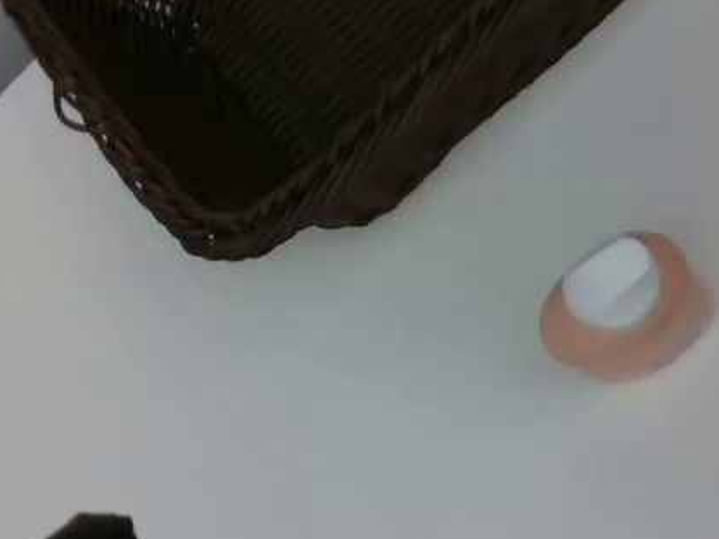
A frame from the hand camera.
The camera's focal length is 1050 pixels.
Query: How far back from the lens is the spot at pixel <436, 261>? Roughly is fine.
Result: 45 centimetres
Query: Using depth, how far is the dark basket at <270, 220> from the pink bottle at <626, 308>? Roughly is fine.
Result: 13 centimetres
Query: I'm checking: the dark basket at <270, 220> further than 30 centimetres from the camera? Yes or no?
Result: yes
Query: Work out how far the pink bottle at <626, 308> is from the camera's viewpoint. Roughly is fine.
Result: 32 centimetres
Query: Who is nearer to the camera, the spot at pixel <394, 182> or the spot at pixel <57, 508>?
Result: the spot at pixel <394, 182>
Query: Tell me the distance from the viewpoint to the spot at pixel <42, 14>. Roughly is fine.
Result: 44 centimetres
